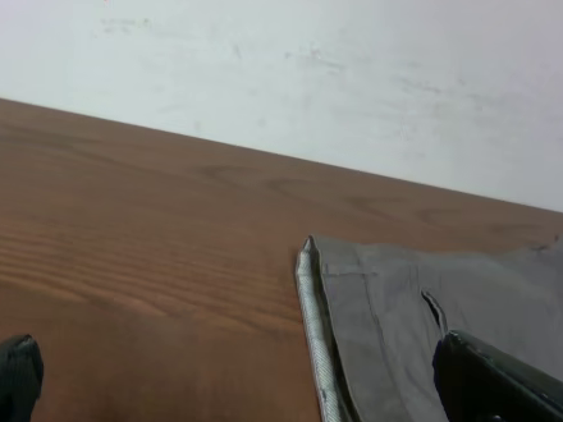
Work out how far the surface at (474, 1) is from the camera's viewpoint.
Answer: Around 529 millimetres.
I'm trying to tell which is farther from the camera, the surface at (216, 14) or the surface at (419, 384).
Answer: The surface at (216, 14) is further.
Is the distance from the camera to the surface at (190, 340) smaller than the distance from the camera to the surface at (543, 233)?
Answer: yes
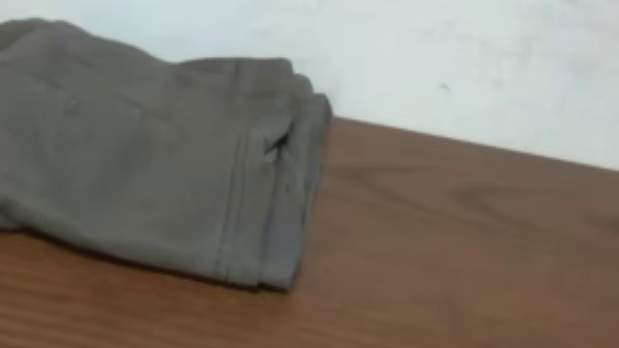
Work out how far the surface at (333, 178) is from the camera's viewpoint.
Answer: Around 522 millimetres.
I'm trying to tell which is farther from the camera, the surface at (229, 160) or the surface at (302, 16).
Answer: The surface at (302, 16) is further.
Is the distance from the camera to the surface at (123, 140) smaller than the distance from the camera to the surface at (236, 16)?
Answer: yes
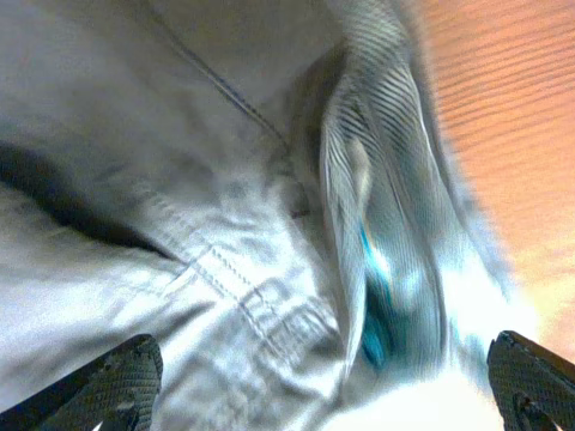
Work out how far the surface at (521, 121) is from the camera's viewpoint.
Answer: Around 181 millimetres.
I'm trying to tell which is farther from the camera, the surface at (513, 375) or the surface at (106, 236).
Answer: The surface at (106, 236) is further.
